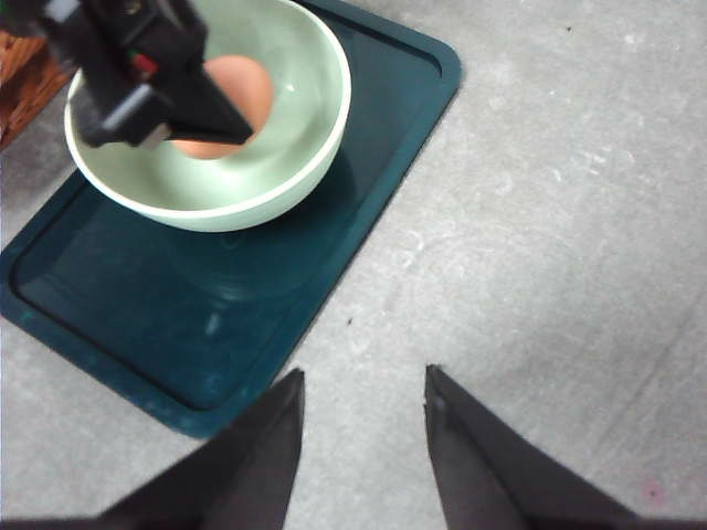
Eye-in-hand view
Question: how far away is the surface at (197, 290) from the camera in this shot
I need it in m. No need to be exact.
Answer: 0.26 m

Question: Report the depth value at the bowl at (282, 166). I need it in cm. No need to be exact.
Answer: 28 cm

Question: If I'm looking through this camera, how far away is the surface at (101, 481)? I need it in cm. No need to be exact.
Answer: 23 cm

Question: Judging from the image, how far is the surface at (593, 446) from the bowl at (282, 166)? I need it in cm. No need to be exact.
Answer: 21 cm

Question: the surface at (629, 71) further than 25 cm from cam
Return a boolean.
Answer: true

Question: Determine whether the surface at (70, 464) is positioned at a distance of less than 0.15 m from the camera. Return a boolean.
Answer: false

